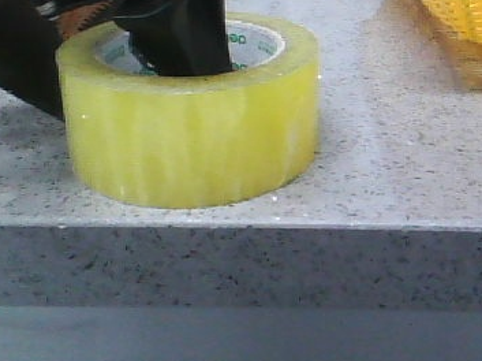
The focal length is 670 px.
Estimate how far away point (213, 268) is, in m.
0.259
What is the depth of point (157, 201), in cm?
25.8
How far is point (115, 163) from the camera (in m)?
0.256
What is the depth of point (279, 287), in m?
0.262
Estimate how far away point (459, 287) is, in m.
0.260
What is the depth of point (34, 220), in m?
0.254
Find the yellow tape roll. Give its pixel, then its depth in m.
(135, 134), 0.248 m
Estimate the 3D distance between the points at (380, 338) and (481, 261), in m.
0.067
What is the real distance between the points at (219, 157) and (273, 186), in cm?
3.0
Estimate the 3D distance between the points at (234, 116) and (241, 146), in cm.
1.3
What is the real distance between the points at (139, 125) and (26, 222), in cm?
5.8
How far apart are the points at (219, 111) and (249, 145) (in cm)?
1.9
